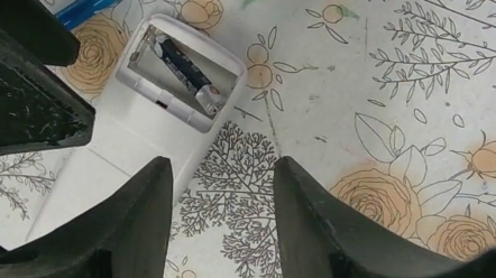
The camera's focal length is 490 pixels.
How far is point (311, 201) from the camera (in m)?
0.10
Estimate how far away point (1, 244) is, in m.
0.25
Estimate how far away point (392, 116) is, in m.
0.21
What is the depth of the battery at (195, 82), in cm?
21.7
